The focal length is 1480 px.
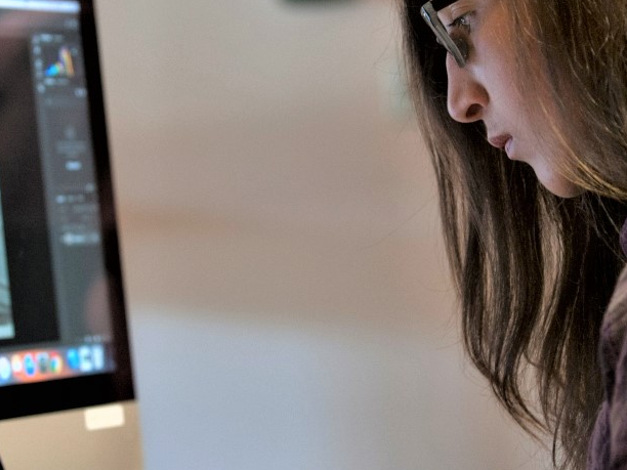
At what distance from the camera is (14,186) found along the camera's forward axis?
1254 mm

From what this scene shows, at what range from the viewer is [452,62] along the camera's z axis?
1005mm

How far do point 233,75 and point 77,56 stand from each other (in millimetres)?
2001

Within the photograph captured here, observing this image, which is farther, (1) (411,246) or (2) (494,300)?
(1) (411,246)

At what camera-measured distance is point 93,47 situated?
1.33 metres

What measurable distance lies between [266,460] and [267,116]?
0.77 m

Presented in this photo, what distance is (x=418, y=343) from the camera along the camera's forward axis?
10.5 feet

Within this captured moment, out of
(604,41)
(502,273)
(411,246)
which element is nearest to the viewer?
(604,41)

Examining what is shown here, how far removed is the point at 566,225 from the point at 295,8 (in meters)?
2.17

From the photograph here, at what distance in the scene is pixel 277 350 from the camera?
10.8ft

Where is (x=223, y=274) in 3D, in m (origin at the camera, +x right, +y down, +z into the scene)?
(-0.20, 0.09, 3.33)

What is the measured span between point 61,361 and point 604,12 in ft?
2.02

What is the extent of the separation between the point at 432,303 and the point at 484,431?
0.29 meters

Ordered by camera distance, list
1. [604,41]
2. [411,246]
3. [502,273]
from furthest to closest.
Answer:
[411,246], [502,273], [604,41]

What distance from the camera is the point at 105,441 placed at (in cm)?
129

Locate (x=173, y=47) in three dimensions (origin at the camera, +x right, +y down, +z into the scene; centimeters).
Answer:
(-32, -43, 335)

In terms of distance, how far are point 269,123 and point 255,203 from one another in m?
0.18

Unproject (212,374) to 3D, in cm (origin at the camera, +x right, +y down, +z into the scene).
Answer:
(-23, 32, 335)

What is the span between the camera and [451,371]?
3187mm

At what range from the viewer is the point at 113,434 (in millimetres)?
1302

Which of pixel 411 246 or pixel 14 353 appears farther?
pixel 411 246

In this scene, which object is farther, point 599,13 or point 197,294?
point 197,294

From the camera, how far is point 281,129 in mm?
3273
